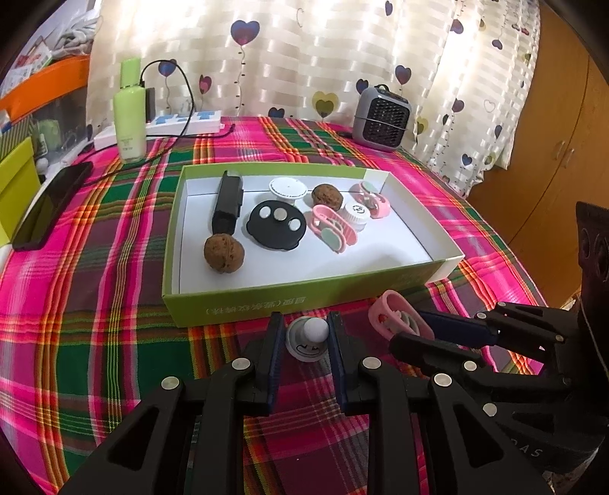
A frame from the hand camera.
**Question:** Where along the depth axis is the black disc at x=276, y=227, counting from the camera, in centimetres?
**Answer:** About 18.2 cm.

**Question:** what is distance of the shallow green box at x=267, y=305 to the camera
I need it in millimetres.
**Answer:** About 133 mm.

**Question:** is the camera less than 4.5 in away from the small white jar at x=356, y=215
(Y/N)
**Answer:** N.

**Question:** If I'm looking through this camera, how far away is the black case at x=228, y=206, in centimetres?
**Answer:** About 17.2 cm.

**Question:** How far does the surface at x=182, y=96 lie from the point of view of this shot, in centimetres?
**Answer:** About 39.3 cm.

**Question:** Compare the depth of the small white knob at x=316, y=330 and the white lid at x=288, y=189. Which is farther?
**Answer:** The white lid.

